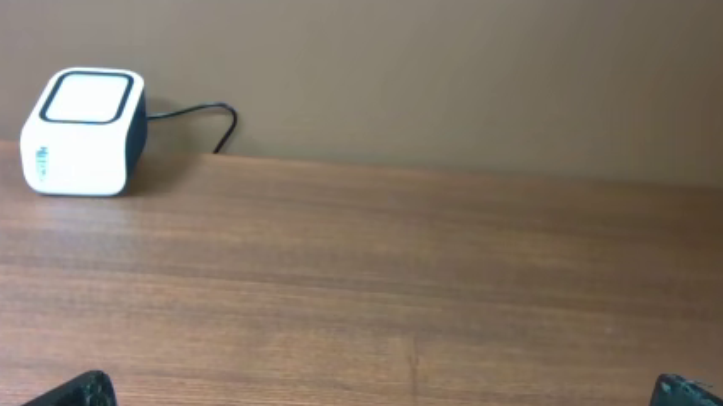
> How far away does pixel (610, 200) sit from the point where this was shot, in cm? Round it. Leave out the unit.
61
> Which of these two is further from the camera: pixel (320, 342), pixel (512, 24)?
pixel (512, 24)
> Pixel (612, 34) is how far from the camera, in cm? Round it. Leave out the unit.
58
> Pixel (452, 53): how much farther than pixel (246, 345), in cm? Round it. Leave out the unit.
23
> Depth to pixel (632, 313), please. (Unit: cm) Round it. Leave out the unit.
42
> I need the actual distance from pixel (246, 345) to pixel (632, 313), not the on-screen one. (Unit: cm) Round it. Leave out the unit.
29
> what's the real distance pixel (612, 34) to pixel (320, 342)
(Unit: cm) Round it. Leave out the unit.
46
